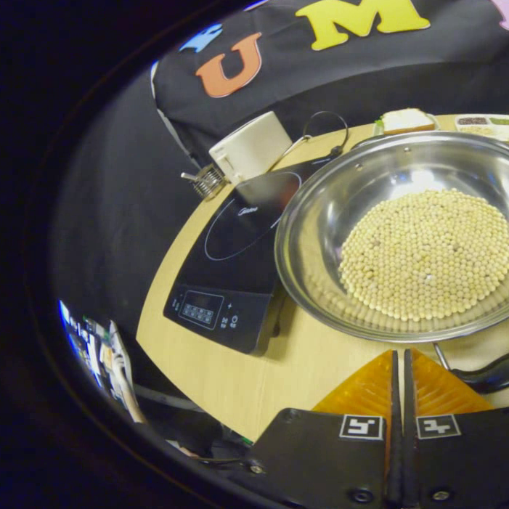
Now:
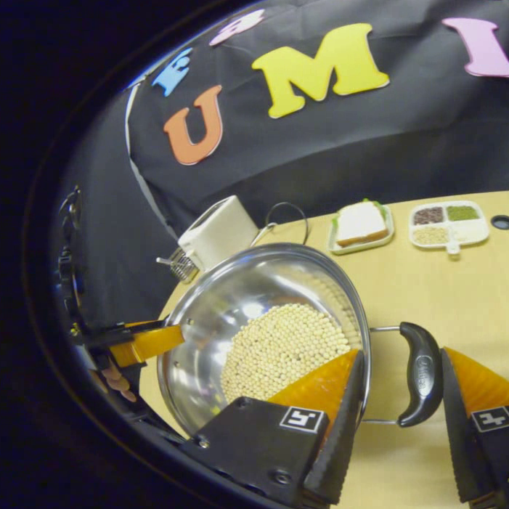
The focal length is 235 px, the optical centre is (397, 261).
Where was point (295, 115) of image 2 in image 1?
[338, 47]
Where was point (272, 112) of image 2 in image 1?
[315, 46]
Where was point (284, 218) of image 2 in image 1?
[320, 130]
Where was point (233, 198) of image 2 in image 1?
[269, 113]
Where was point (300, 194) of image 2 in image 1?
[338, 111]
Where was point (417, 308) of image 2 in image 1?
hidden
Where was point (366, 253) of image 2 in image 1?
hidden
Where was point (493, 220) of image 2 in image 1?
out of view
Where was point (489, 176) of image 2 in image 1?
out of view
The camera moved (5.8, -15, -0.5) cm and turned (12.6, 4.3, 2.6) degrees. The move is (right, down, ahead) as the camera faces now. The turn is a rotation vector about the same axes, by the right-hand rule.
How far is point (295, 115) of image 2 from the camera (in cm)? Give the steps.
Same point in image 1: (338, 47)
Lens distortion: too large to triangulate
Estimated depth ≈ 50.8 cm
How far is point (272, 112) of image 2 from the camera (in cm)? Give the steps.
Same point in image 1: (315, 46)
Lens distortion: too large to triangulate
Estimated depth ≈ 48.8 cm
